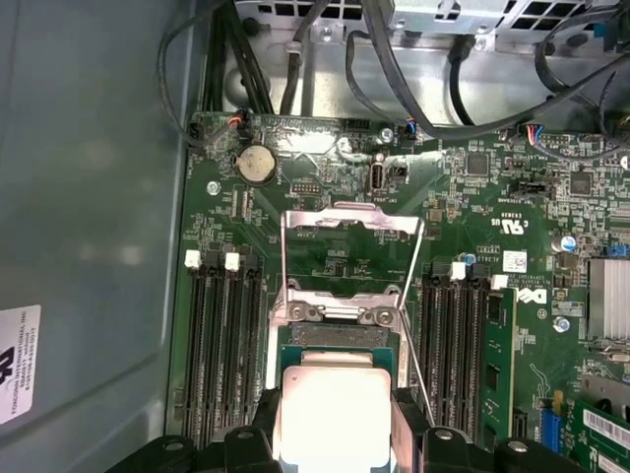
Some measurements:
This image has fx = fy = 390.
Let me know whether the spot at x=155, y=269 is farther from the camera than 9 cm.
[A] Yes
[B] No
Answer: [A] Yes
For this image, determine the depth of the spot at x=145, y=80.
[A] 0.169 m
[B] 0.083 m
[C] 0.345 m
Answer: [A] 0.169 m
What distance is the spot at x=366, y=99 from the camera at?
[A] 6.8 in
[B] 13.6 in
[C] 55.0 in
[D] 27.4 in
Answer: [A] 6.8 in
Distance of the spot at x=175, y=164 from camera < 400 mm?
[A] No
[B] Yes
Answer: [B] Yes
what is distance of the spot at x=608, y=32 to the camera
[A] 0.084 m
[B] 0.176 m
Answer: [B] 0.176 m
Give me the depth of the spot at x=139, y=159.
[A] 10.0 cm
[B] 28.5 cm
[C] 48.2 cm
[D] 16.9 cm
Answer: [D] 16.9 cm
